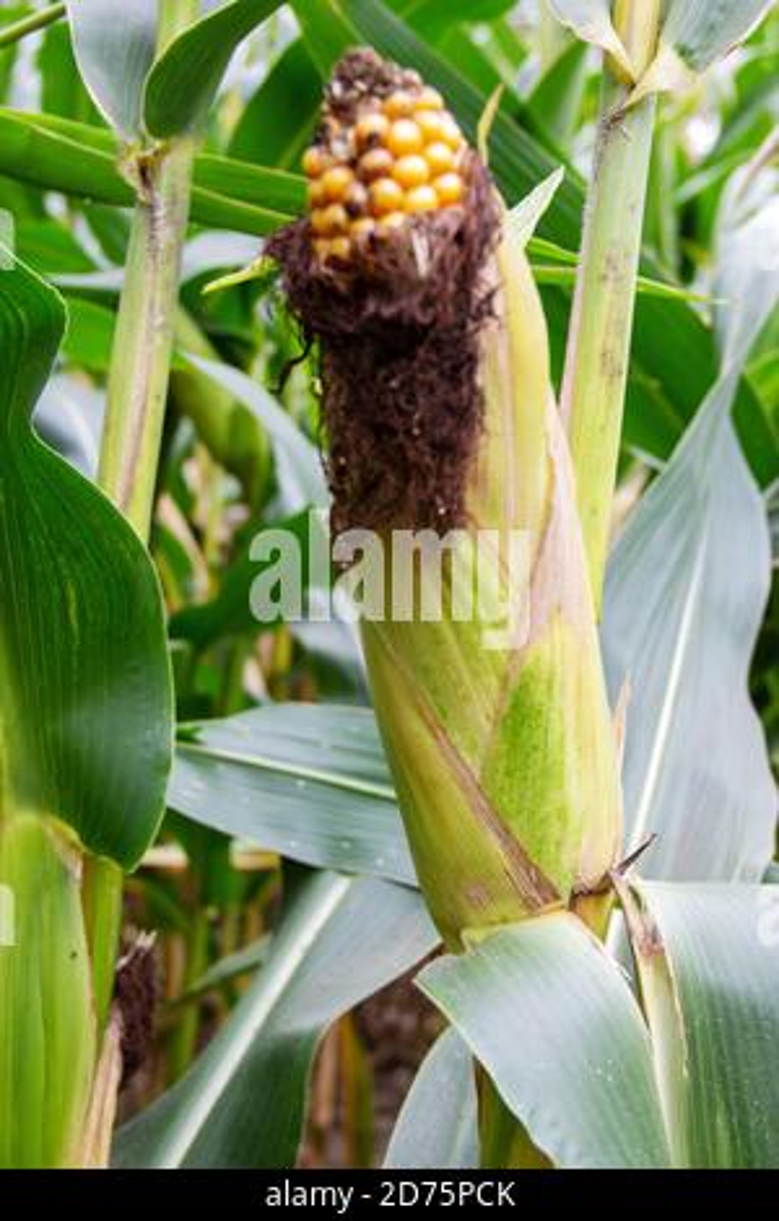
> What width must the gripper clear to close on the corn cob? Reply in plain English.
Side to side, the width of the corn cob is about 2.3 inches.
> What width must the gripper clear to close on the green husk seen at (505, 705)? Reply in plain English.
Side to side, the width of the green husk seen at (505, 705) is about 2.4 inches.
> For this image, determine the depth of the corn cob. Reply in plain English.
From the lens, the corn cob is about 22.4 inches away.
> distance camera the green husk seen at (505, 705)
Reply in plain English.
In camera coordinates, the green husk seen at (505, 705) has a depth of 23.2 inches.
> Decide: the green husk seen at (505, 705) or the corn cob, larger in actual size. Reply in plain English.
Regardless of how they appear in the image, the bigger of the green husk seen at (505, 705) and the corn cob is the corn cob.
